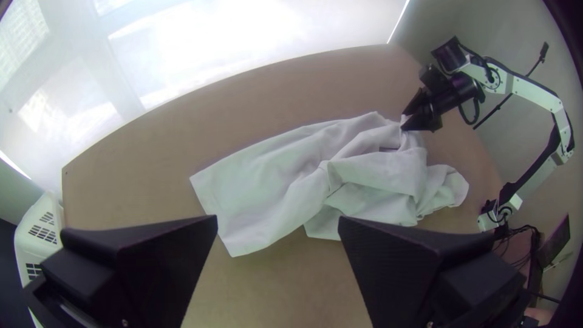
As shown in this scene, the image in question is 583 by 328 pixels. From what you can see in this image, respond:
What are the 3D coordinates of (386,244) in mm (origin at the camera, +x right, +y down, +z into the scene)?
(40, 28, 66)

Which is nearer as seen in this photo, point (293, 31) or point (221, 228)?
point (221, 228)

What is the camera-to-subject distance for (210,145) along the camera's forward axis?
1.250 ft

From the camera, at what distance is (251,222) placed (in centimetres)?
32.4

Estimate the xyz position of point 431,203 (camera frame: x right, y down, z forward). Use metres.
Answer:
(0.323, 0.074, 0.347)

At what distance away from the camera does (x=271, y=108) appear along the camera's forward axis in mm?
427

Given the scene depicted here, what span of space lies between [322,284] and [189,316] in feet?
0.739

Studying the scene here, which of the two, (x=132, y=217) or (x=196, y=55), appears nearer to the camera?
(x=132, y=217)

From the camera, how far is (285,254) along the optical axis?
314mm

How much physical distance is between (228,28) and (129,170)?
1.676 feet

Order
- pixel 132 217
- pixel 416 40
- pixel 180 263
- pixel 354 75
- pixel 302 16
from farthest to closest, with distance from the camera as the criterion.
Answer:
pixel 416 40 > pixel 302 16 > pixel 354 75 > pixel 132 217 > pixel 180 263

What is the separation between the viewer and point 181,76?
615 mm

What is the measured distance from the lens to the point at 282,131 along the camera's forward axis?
1.326 ft

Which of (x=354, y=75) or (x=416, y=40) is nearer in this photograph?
(x=354, y=75)

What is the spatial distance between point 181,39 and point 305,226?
0.609 metres

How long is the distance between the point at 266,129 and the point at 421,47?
1.491m

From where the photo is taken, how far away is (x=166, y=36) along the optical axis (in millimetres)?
455

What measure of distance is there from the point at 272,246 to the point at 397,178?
22.8 centimetres

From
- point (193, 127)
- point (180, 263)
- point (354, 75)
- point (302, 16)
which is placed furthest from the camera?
point (302, 16)

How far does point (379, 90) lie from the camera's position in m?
0.492

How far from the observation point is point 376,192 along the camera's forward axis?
0.319 m

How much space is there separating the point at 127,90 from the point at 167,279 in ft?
2.324

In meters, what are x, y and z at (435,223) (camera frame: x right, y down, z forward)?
(0.348, 0.121, 0.352)
